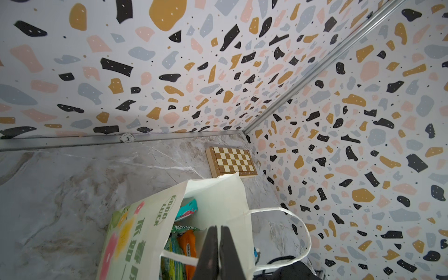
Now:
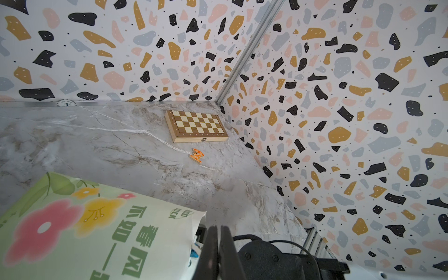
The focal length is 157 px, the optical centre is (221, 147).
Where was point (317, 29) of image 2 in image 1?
[359, 97]
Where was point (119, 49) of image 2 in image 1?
[186, 96]
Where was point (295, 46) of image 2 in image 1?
[334, 105]
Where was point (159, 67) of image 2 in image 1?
[210, 108]
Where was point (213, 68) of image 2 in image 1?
[252, 107]
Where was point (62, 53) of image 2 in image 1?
[141, 101]
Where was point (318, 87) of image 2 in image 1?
[350, 148]
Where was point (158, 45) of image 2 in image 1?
[217, 93]
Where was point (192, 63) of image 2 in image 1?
[238, 104]
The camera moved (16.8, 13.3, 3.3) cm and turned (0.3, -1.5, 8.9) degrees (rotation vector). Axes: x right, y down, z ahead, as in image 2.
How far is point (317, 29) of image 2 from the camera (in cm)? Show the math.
Match in image 1: (359, 97)
Lens distortion: small, but non-square pixels can throw off triangulation
Estimated depth ≈ 55.5 cm
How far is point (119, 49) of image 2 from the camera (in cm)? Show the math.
Match in image 1: (186, 96)
Lens distortion: small, but non-square pixels can throw off triangulation
Estimated depth ≈ 43.3 cm
